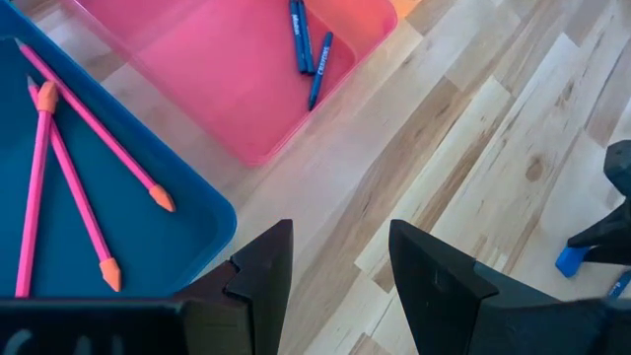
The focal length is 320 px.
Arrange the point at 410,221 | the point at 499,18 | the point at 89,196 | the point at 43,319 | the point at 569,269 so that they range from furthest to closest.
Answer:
the point at 499,18, the point at 569,269, the point at 410,221, the point at 89,196, the point at 43,319

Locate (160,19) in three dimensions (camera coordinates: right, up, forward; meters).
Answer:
(-0.142, 0.146, 0.286)

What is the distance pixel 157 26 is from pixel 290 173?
0.178 m

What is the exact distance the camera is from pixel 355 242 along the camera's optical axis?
0.295 metres

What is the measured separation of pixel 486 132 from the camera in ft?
1.169

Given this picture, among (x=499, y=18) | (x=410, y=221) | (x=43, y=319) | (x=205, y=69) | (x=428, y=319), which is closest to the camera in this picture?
(x=43, y=319)

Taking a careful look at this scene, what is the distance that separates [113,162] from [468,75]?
371 mm

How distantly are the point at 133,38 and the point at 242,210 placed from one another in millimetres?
178

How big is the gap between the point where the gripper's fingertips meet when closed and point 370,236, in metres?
0.197

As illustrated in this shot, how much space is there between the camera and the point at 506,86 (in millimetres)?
376

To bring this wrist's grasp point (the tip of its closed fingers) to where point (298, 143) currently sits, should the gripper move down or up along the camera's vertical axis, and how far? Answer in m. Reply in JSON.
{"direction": "up", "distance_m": 0.054}

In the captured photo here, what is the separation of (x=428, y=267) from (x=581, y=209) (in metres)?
0.406

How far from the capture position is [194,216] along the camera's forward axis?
10.31 inches

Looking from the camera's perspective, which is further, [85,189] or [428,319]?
[85,189]

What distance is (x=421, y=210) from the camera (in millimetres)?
318

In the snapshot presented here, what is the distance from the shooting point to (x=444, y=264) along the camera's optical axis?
0.073 m

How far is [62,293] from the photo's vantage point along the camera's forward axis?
0.231 metres

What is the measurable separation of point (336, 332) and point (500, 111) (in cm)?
30.1

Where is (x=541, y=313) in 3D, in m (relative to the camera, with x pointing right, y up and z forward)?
(0.032, -0.019, 0.045)

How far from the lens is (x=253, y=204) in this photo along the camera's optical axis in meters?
0.278

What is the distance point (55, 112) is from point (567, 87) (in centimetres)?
55.1

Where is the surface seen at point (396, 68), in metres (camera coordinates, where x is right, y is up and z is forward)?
(0.085, 0.120, 0.342)

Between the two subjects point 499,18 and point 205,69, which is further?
point 499,18

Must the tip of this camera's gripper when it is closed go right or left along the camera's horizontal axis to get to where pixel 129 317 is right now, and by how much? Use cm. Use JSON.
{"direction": "left", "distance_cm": 3.1}

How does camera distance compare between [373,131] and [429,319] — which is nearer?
[429,319]

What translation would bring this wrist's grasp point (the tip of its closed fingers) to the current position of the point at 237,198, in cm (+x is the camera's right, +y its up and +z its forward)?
(-8.0, 0.3, 16.6)

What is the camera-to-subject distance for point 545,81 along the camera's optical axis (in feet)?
1.294
